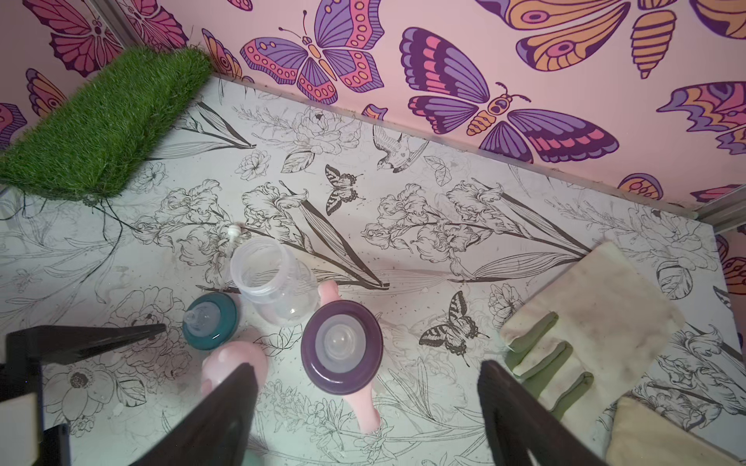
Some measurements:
### What's the lateral misalignment of the pink-handled bottle at column 343, row 338 relative to the jaws?
2 cm to the left

### If we only count the gripper's forward direction, how far is the pink-handled bottle at column 343, row 338 from the fingertips?
About 8 cm

